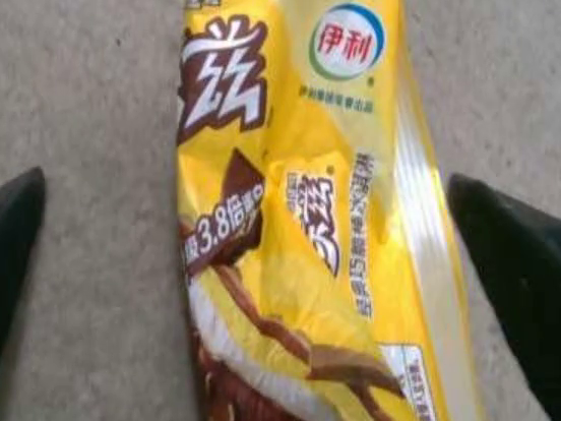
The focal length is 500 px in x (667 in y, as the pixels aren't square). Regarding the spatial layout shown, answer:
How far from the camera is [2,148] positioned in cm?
12.4

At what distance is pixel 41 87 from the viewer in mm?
134

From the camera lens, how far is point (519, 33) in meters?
0.240

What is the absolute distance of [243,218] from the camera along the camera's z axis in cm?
11.9

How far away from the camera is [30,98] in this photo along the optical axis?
13.2 cm

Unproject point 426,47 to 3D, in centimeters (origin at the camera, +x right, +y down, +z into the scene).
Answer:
(5.6, -4.8, 20.2)

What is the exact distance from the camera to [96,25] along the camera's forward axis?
148 millimetres

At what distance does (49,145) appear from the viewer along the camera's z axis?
5.09 inches

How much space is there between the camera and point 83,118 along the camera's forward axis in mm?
136

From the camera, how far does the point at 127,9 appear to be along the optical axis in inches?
6.07

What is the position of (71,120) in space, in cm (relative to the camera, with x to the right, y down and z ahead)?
(-6.0, -1.9, 13.4)
